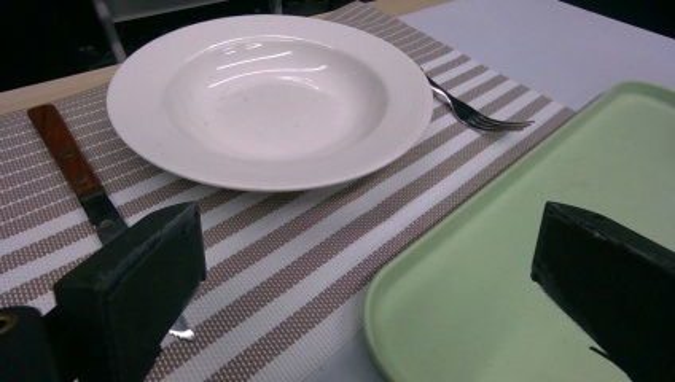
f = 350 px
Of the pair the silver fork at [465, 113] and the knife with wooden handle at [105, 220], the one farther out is the silver fork.
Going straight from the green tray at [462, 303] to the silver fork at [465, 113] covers 16.9 centimetres.
